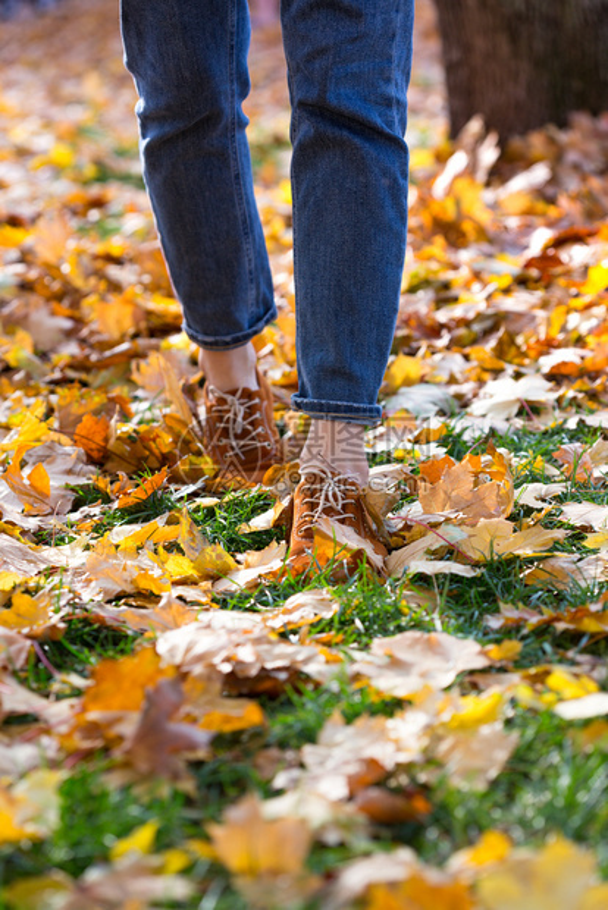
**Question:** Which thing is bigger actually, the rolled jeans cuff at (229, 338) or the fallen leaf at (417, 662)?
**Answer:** fallen leaf

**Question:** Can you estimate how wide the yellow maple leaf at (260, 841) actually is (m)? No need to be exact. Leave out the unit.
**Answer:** 0.1

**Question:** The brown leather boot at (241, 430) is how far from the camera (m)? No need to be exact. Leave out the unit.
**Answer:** 2.1

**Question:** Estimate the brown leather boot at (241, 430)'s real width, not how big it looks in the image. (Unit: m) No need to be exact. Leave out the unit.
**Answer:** 0.1

